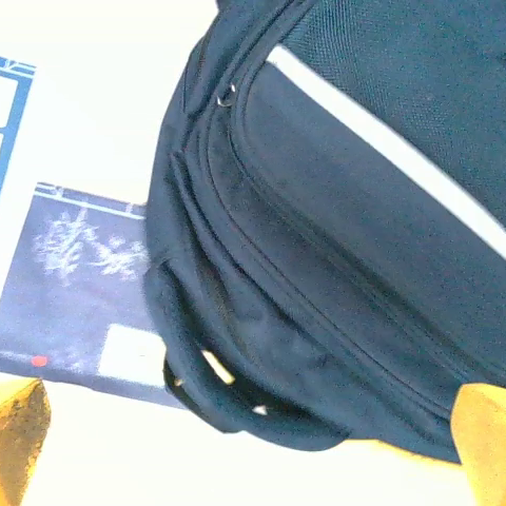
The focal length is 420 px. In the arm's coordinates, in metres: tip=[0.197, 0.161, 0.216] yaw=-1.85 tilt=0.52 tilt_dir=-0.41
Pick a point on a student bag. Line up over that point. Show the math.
Student bag: at (385, 211)
Spot straight below the gripper: (229, 314)
Offset right in the image: about 0.080 m
Offset up in the image: about 0.061 m
Image right, in the arm's axes = (cos(yaw), sin(yaw)) = (cos(-1.85), sin(-1.85)) = (-0.276, -0.961)
Image up, in the arm's axes = (-sin(yaw), cos(yaw)) = (0.961, -0.276)
Move = offset right * image right + offset up * image up = 0.080 * (-0.276, -0.961) + 0.061 * (0.961, -0.276) = (0.037, -0.094) m
New position = tip + move = (0.197, 0.161) + (0.037, -0.094) = (0.234, 0.067) m
Distance to move = sqrt(0.037^2 + (-0.094)^2) = 0.101 m
Lined up before the move (within 0.02 m)? 0.101 >= 0.02, so no
